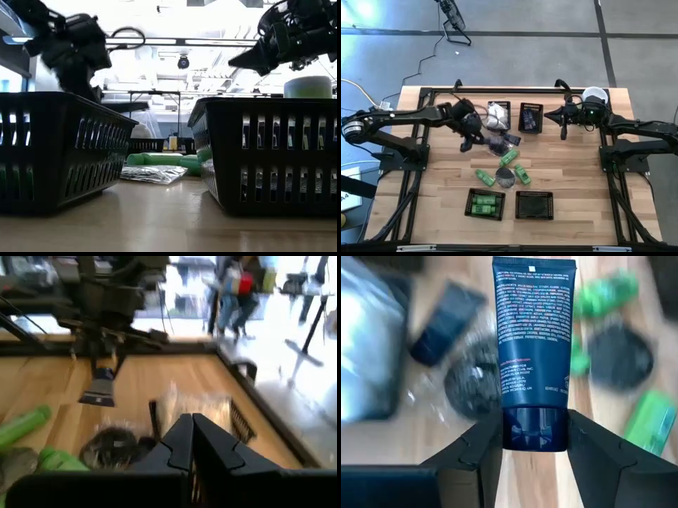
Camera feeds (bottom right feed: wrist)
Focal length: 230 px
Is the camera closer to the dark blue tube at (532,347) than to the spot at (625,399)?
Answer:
Yes.
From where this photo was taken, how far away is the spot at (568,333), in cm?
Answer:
The depth is 10.2 cm.
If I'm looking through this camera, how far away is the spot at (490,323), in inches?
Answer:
Maybe 9.3 in.
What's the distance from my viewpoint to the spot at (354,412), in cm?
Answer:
12.7 cm, roughly.
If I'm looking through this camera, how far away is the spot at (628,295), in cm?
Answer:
I'd estimate 27.0 cm.
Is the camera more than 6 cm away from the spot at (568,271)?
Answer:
Yes.
